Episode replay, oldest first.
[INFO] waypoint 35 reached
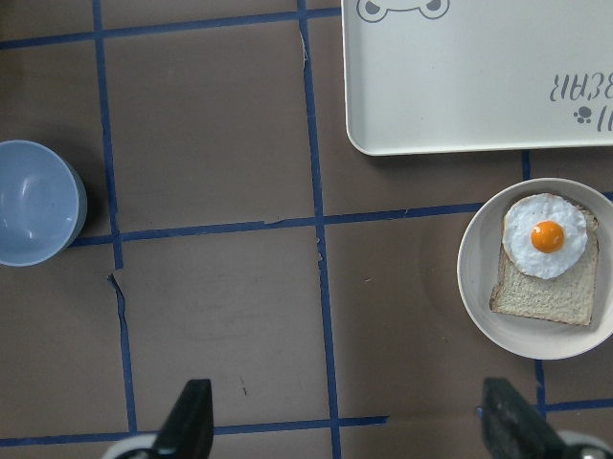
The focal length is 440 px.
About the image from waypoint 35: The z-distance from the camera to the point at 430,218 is 51 centimeters.
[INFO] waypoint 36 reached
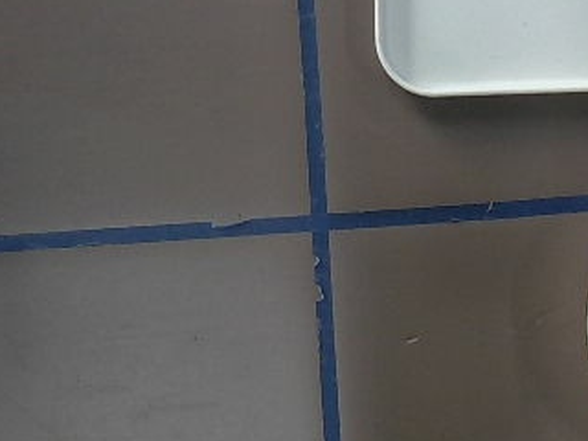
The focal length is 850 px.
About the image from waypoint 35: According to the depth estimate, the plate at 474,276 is 50 centimeters from the camera.
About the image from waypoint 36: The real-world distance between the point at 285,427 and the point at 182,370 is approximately 7 centimeters.
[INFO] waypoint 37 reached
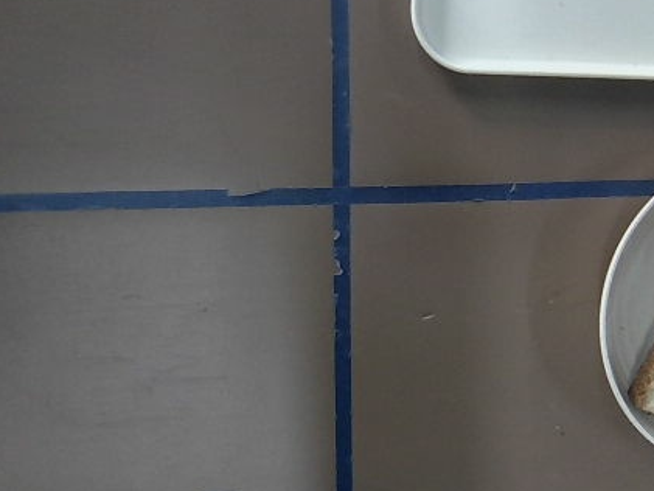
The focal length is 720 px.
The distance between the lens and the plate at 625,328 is 43 centimeters.
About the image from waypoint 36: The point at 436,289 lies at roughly 51 centimeters from the camera.
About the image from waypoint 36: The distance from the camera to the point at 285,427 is 51 centimeters.
